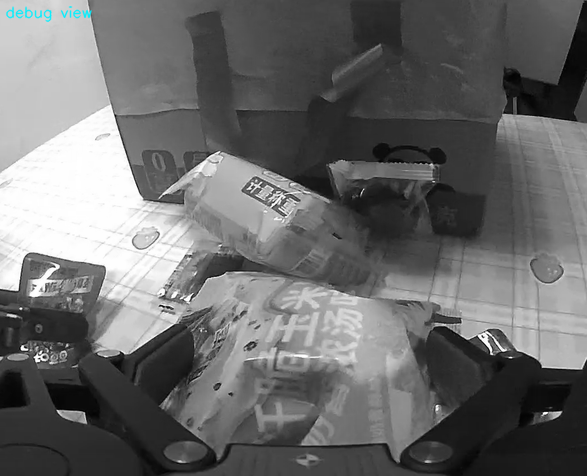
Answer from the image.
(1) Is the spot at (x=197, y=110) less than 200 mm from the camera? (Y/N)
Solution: N
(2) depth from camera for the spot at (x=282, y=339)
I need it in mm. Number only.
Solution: 125
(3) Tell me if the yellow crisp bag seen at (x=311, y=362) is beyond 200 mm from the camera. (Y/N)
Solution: N
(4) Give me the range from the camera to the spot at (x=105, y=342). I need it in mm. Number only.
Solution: 234
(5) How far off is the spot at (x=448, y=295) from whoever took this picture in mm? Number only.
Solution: 235
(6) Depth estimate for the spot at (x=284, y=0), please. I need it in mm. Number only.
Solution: 217
